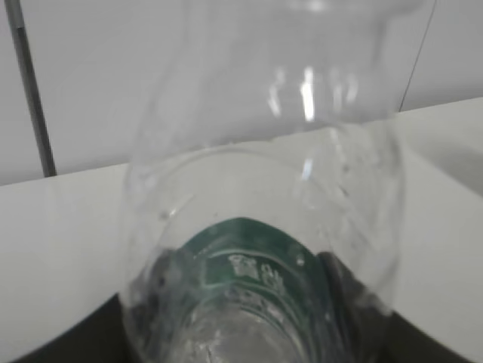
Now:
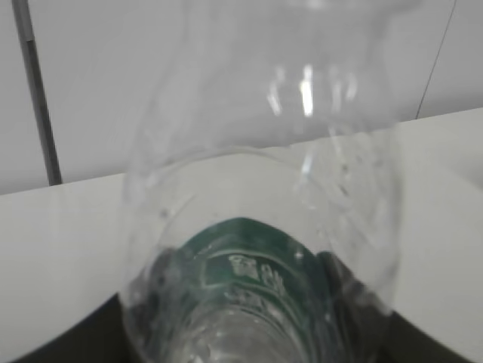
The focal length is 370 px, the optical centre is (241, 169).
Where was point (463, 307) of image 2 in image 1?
[427, 294]
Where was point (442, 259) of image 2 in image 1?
[412, 250]
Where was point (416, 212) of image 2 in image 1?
[391, 206]
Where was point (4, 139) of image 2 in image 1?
out of view
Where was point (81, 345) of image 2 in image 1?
on the gripper
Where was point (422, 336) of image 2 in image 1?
on the gripper
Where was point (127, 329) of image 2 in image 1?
on the gripper
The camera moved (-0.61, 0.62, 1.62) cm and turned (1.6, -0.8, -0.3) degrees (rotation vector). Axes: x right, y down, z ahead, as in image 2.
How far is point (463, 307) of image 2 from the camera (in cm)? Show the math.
Match in image 1: (427, 294)
Lens distortion: small
Corrected for the turn = (427, 294) rotated by (-1.6, 0.8, 0.3) degrees = (435, 308)
Parallax in x = 435 - 463 = -28 px
Pixels from centre = 435 - 241 = 194 px
Depth = (focal length * move right - pixels from centre * move ahead) / parallax = (370 * (-0.61) - 194 * 1.62) / (-28) = (-225.7 - 314.28) / (-28) = -539.98 / (-28) = 19.3 cm
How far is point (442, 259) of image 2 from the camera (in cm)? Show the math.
Match in image 1: (412, 250)
Lens distortion: small
Corrected for the turn = (412, 250) rotated by (-1.6, 0.8, 0.3) degrees = (419, 262)
Parallax in x = 419 - 442 = -23 px
Pixels from centre = 419 - 241 = 178 px
Depth = (focal length * move right - pixels from centre * move ahead) / parallax = (370 * (-0.61) - 178 * 1.62) / (-23) = (-225.7 - 288.36) / (-23) = -514.06 / (-23) = 22.4 cm
